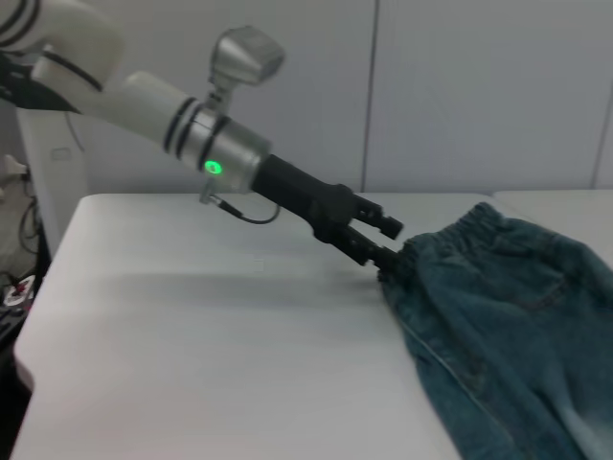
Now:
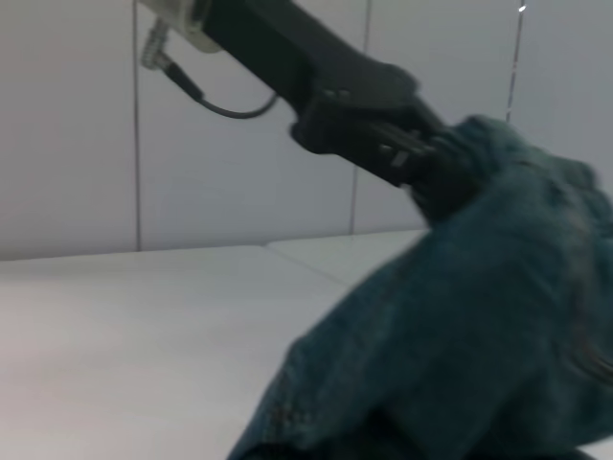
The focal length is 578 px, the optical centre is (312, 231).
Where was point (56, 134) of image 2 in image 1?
[297, 76]
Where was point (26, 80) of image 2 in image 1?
[274, 23]
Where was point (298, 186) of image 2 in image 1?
[535, 131]
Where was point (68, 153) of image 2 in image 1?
[306, 95]
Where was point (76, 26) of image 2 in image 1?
out of view
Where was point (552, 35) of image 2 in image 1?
out of view
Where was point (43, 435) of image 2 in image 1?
[286, 372]
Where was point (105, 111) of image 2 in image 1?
[343, 52]
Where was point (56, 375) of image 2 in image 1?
[295, 313]
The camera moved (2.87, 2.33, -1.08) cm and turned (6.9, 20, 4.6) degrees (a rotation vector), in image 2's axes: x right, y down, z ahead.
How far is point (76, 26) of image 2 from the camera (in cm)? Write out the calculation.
Same point in image 1: out of view, so can't triangulate
Depth ≈ 76.2 cm
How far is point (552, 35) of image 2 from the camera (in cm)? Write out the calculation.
Same point in image 1: out of view, so can't triangulate
Depth ≈ 115.6 cm
